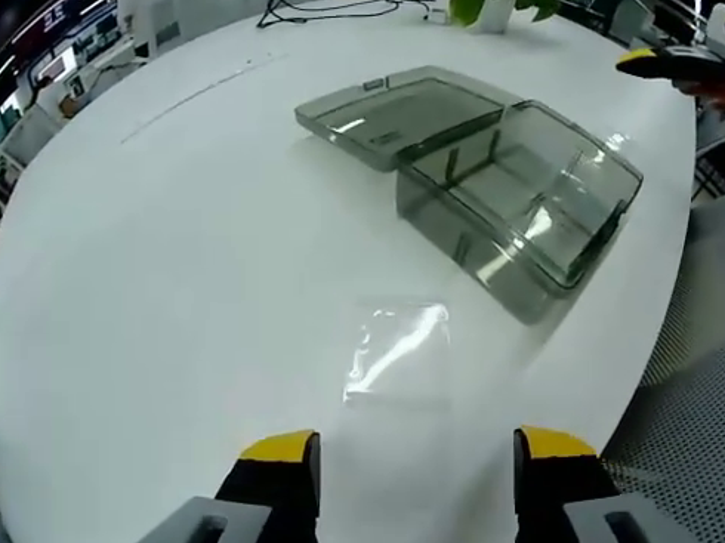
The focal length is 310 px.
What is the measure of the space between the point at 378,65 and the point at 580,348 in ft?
1.269

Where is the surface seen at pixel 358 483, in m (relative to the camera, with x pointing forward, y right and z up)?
(0.117, -0.005, -0.094)

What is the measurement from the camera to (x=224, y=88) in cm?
34.6

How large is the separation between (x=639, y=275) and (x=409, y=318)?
0.180 meters

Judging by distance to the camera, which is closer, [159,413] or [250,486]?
[250,486]

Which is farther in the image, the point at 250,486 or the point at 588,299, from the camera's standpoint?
the point at 588,299

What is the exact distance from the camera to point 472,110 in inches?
9.15

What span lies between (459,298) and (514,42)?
0.630 metres

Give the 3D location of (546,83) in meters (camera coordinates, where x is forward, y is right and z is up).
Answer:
(0.338, 0.253, 0.286)

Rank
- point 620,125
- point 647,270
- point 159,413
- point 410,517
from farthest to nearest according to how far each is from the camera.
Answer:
1. point 620,125
2. point 647,270
3. point 159,413
4. point 410,517

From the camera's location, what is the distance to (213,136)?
272 mm

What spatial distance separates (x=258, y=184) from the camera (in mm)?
223

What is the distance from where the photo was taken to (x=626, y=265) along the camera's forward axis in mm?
168

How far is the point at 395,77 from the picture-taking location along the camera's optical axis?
10.10 inches

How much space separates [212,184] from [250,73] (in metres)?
0.257

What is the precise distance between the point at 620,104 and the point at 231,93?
601mm

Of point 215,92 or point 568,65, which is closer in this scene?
point 215,92

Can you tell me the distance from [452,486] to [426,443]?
2.5cm

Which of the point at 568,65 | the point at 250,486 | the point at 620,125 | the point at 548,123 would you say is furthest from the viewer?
the point at 568,65

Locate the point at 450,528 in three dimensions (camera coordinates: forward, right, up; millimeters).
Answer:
(101, 35, -116)

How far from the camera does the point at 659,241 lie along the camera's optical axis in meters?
0.180

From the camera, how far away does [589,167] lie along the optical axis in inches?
7.62

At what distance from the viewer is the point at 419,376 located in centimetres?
14.3
